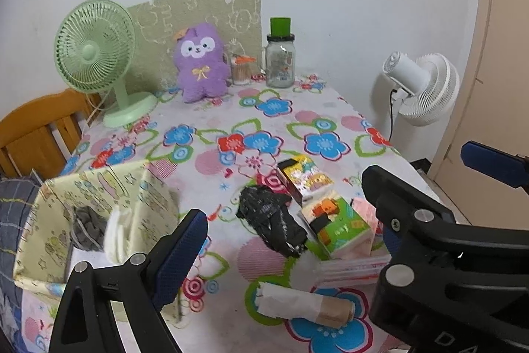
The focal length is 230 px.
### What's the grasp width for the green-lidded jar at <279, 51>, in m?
0.078

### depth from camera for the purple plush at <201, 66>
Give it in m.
0.510

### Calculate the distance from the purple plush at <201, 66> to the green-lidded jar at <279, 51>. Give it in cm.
20.0

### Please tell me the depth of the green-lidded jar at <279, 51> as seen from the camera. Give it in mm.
538

